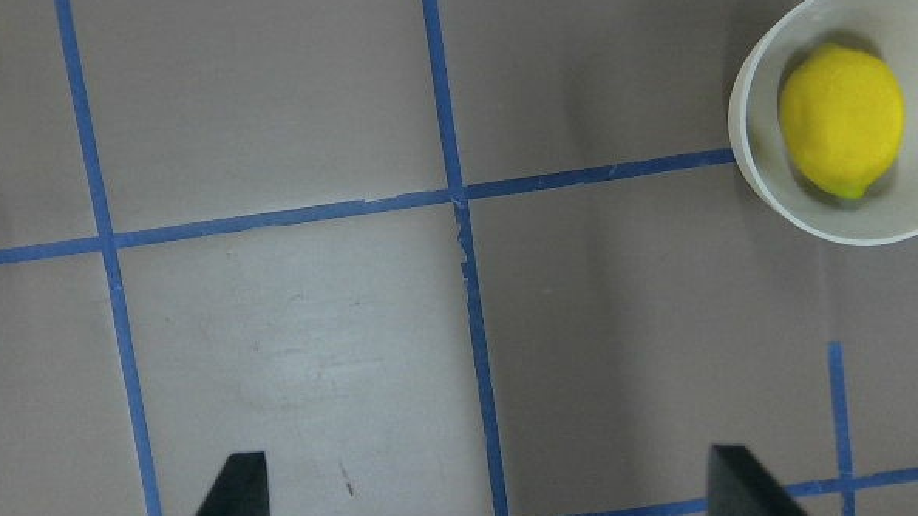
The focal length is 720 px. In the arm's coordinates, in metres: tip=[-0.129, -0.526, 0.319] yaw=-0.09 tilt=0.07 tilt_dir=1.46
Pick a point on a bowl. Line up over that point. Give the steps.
Bowl: at (864, 14)
Where the gripper would land: (449, 269)
Offset right in the picture ≈ 0.251 m
Offset up in the picture ≈ 0.156 m
Picture right, in the arm's axes = (cos(yaw), sin(yaw)) = (cos(-0.09), sin(-0.09)) = (0.996, -0.090)
Picture up, in the arm's axes = (-sin(yaw), cos(yaw)) = (0.090, 0.996)
Move = offset right * picture right + offset up * picture up = 0.251 * (0.996, -0.090) + 0.156 * (0.090, 0.996) = (0.264, 0.133) m
Goal = tip + move = (-0.129, -0.526) + (0.264, 0.133) = (0.135, -0.393) m
Distance to move = sqrt(0.264^2 + 0.133^2) = 0.296 m
Lined up already (within 0.02 m)? 0.296 >= 0.02, so no
